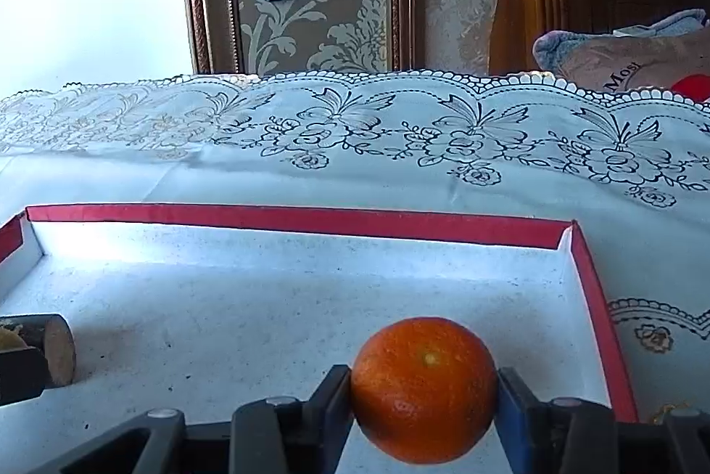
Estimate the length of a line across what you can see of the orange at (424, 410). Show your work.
Real size: about 3.8 cm
Edges: (424, 316), (424, 464)
Size in pixels = 464 - 316 = 148 px
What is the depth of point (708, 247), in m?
0.291
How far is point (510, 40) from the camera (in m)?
1.086
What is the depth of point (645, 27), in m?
1.212
